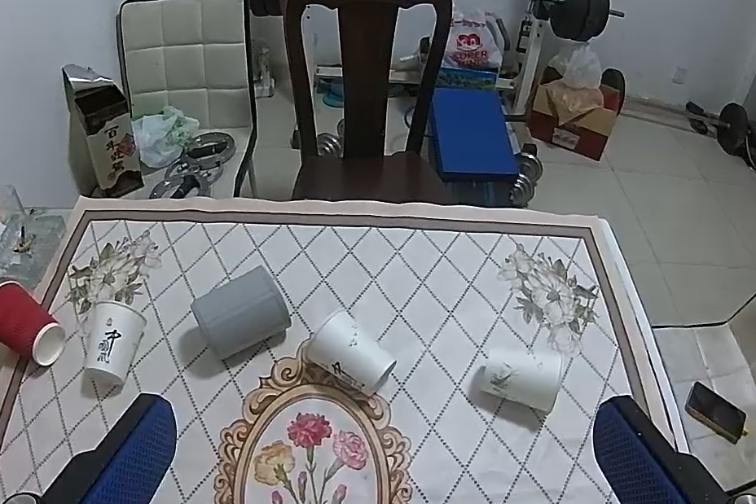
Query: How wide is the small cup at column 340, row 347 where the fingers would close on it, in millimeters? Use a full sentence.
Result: The real width of the small cup at column 340, row 347 is roughly 60 millimeters.
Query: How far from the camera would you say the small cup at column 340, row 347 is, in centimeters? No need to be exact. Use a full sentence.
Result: The small cup at column 340, row 347 has a depth from the camera of 55 centimeters.
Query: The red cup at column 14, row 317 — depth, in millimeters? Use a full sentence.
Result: The red cup at column 14, row 317 appears at a camera distance of 519 millimeters.
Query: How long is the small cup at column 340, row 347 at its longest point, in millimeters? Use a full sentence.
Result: The overall length of the small cup at column 340, row 347 works out to 93 millimeters.
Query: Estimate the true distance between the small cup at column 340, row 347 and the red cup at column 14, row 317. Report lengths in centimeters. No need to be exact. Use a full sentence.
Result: The distance separating the small cup at column 340, row 347 and the red cup at column 14, row 317 is roughly 43 centimeters.
